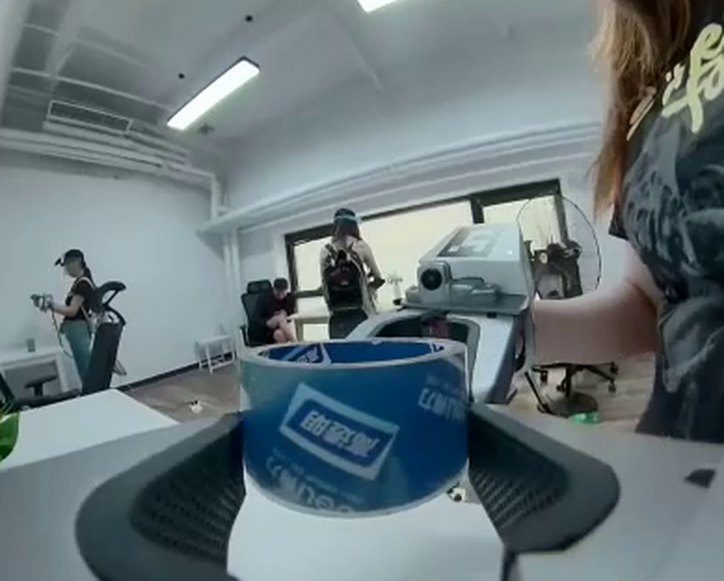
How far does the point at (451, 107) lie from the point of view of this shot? roughly 2.44 meters
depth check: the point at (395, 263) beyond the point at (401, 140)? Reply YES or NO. YES
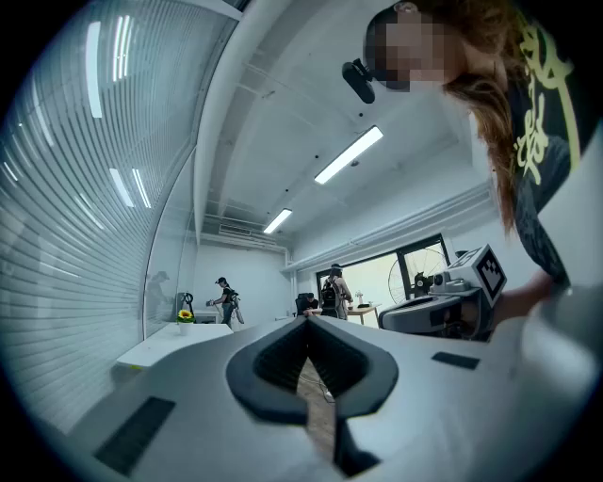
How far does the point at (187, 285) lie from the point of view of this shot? roughly 2.16 meters
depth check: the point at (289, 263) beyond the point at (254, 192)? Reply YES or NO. YES
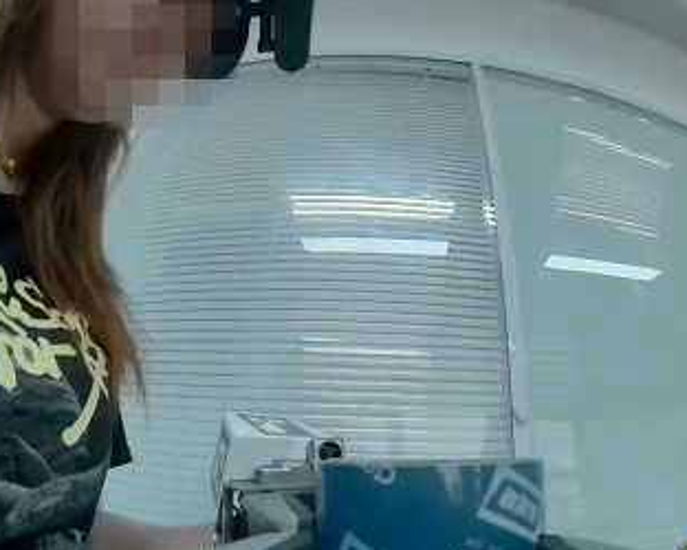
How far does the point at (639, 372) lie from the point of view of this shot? roughly 0.50 meters
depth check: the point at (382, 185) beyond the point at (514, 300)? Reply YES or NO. YES
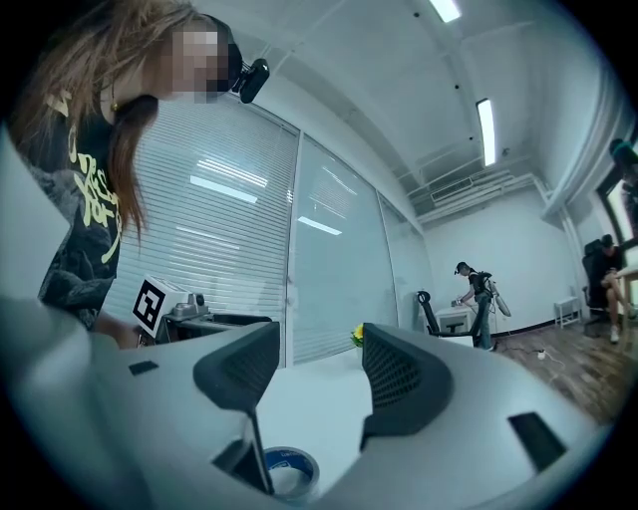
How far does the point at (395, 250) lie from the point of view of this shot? roughly 1.60 meters
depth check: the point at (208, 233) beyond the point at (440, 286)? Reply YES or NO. NO
